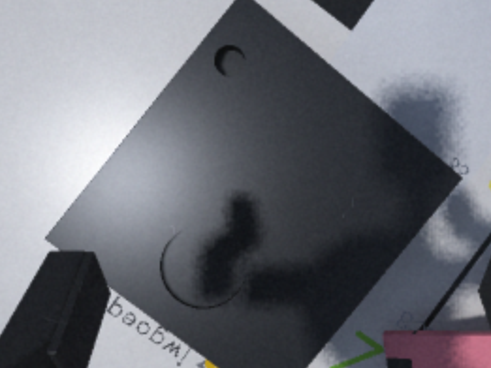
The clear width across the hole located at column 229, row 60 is 14 millimetres.
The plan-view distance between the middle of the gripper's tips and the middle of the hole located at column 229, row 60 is 71 millimetres.
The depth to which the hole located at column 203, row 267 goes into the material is 3 millimetres.
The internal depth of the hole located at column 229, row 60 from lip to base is 12 millimetres.
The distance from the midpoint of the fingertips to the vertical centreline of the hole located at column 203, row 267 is 40 millimetres.
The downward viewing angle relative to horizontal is 87°.
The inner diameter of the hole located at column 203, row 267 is 39 millimetres.
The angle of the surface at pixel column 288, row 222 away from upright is 90°.
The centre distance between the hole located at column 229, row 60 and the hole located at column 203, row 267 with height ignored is 94 millimetres.
